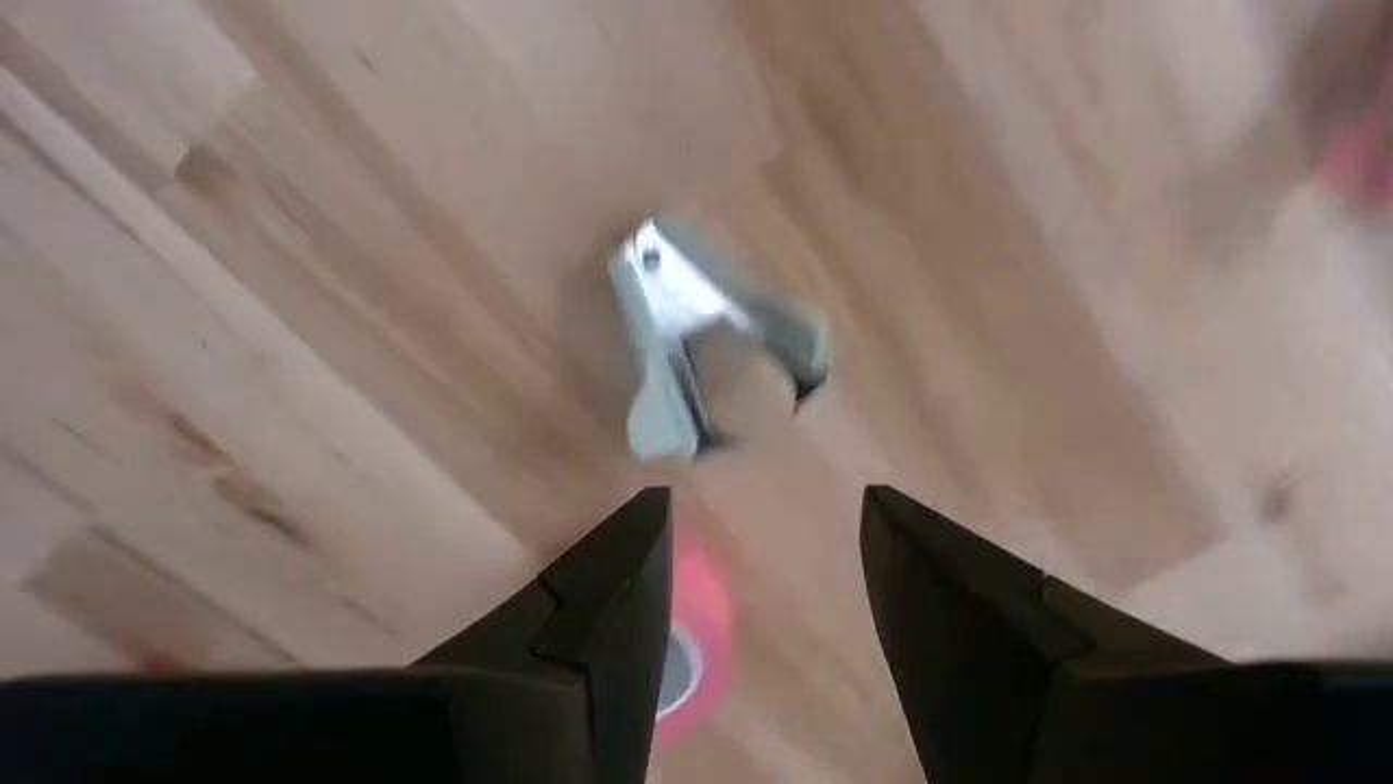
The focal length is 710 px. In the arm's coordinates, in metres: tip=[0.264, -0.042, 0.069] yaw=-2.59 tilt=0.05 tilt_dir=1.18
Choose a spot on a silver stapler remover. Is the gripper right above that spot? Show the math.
Silver stapler remover: pixel (677, 292)
Where the gripper would land: (763, 351)
Offset right in the image ≈ -0.022 m
Offset up in the image ≈ 0.016 m
Image right, in the arm's axes = (cos(yaw), sin(yaw)) = (cos(-2.59), sin(-2.59)) = (-0.852, -0.524)
Image up, in the arm's axes = (-sin(yaw), cos(yaw)) = (0.524, -0.852)
Move = offset right * image right + offset up * image up = -0.022 * (-0.852, -0.524) + 0.016 * (0.524, -0.852) = (0.027, -0.002) m
Goal = tip + move = (0.264, -0.042) + (0.027, -0.002) = (0.291, -0.044) m
Length of the move = sqrt(0.027^2 + (-0.002)^2) = 0.027 m
Lined up (within 0.02 m)? 0.027 >= 0.02, so no
